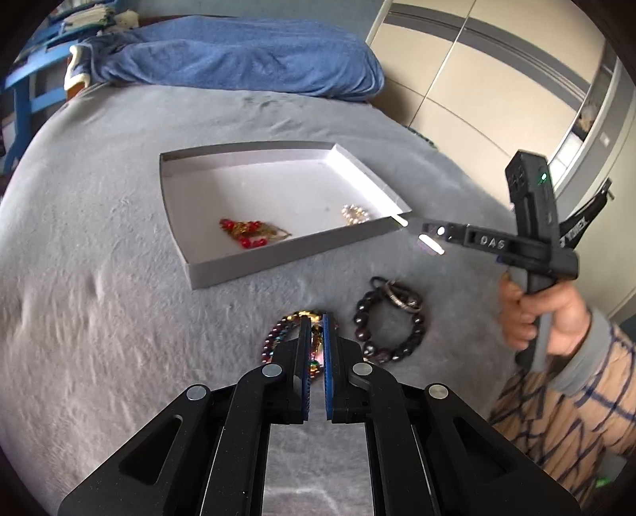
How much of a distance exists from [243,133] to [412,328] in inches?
17.30

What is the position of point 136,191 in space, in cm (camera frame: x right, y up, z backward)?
(-22.3, 8.7, -23.2)

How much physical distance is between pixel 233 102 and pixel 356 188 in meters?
0.45

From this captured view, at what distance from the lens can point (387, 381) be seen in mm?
65

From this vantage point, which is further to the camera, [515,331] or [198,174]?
[198,174]

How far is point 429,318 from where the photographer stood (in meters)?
0.24

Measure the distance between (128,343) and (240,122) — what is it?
0.48 meters

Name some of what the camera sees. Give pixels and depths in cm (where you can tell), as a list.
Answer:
- black bead bracelet (392, 317)
- blue blanket (238, 55)
- round pearl hair clip (355, 213): 32.4 cm
- shallow grey box (278, 258): 21.8 cm
- dark multicoloured bracelet (274, 337)
- red bead ornament (249, 232): 23.6 cm

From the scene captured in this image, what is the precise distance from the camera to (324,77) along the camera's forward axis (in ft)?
2.61

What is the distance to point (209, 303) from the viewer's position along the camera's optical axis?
0.18m

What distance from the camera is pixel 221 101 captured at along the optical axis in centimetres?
51.2

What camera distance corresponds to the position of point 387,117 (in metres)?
0.94

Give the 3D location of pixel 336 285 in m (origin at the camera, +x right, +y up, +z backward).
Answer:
(0.017, -0.022, -0.238)

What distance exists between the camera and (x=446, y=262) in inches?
12.86

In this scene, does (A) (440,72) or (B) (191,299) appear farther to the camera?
(A) (440,72)

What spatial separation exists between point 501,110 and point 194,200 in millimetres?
1502

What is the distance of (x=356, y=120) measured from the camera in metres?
0.72

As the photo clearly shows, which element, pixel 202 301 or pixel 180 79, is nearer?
pixel 202 301
